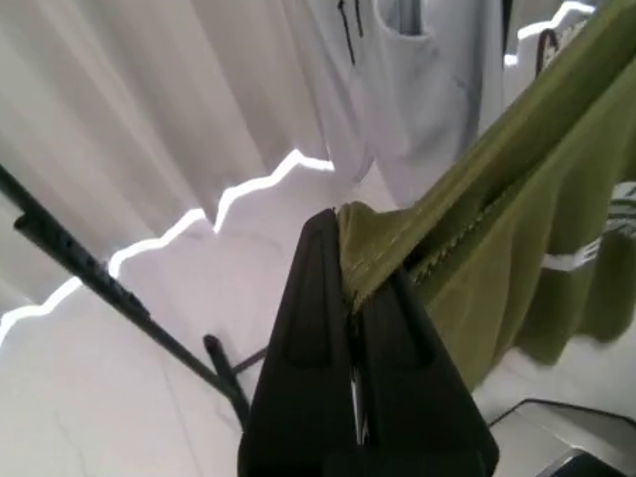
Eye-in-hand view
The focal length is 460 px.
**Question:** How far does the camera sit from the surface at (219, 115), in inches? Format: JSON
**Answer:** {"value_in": 51.0}

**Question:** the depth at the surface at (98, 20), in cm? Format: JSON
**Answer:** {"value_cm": 98.5}

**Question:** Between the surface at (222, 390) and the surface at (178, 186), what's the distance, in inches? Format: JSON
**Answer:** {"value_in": 25.7}

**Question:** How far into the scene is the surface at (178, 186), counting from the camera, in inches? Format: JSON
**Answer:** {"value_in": 54.2}

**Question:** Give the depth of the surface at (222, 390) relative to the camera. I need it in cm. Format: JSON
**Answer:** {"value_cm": 100.6}

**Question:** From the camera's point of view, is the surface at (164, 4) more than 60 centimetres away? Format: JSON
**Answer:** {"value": true}

